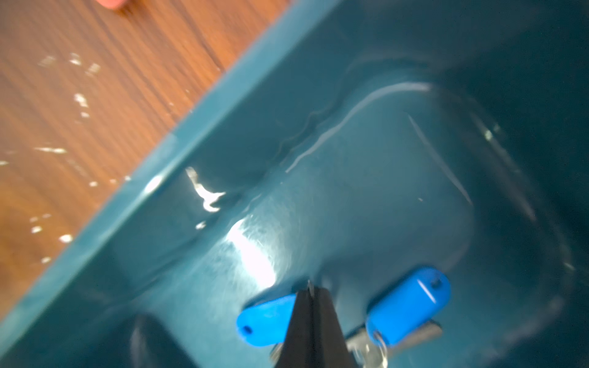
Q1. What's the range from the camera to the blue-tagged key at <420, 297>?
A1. 4.2 inches or so.

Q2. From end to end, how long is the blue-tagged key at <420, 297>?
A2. About 2.0 inches, I think.

